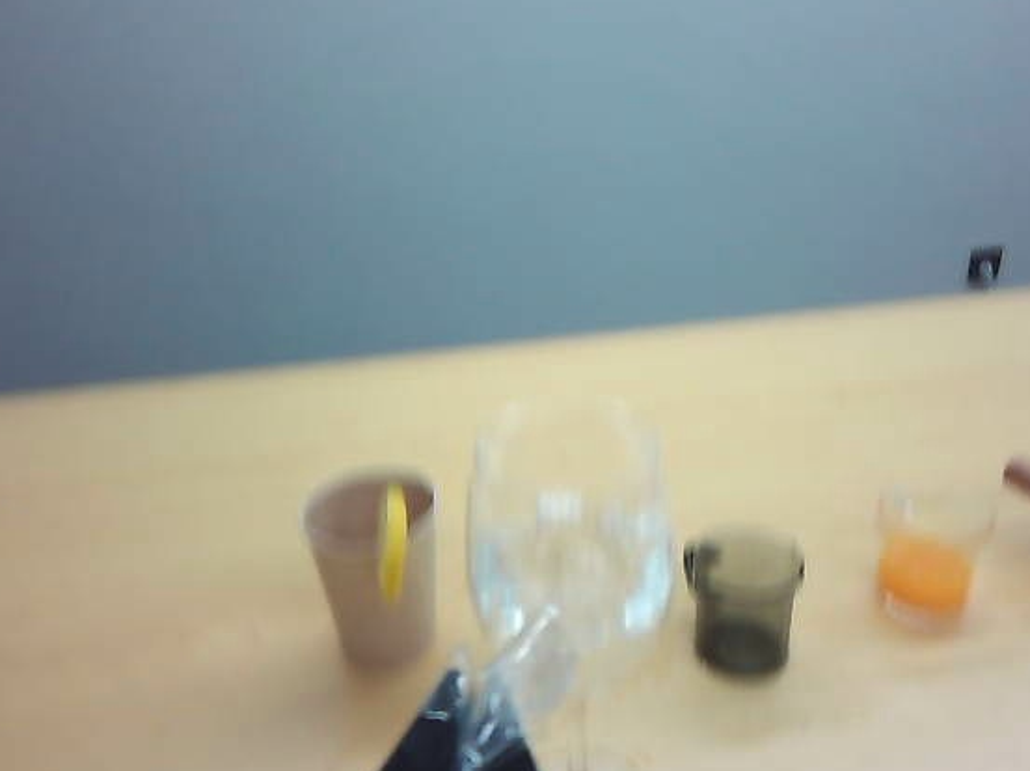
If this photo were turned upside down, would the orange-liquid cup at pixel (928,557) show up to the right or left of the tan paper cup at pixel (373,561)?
left
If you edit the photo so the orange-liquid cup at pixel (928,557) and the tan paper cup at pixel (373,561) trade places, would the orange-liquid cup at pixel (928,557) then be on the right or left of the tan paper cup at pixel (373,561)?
left
